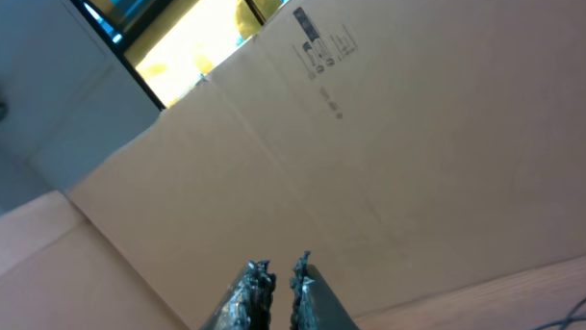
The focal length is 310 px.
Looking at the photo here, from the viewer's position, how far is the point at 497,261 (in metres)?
0.711

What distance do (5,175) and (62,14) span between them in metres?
1.965

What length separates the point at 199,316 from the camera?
1.059 meters

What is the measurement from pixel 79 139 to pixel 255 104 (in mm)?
3175

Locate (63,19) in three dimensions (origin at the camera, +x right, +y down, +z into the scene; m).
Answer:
(-1.987, -1.260, 2.635)

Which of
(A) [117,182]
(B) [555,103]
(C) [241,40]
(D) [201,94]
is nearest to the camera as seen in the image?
(B) [555,103]

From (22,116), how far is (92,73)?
101.0cm

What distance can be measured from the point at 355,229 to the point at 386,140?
0.780ft

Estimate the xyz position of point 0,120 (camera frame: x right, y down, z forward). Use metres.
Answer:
(-3.031, -0.458, 3.132)

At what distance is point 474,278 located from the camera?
2.437 feet

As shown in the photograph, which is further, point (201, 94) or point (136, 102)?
point (136, 102)

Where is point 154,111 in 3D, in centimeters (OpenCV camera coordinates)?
(-129.6, -50.3, 287.8)

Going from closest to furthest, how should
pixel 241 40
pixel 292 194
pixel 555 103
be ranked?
pixel 555 103 → pixel 292 194 → pixel 241 40

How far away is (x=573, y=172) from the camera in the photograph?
600 mm

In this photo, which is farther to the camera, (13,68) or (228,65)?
(13,68)

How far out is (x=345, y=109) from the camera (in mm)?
655

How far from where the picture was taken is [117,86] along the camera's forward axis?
2.823 m

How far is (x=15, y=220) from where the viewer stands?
0.933m

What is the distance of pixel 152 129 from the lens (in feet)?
2.615

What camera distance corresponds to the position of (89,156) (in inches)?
124.03

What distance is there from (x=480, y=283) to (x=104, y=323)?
3.593 ft

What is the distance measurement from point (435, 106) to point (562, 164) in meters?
0.260

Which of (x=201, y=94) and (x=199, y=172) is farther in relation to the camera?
(x=199, y=172)
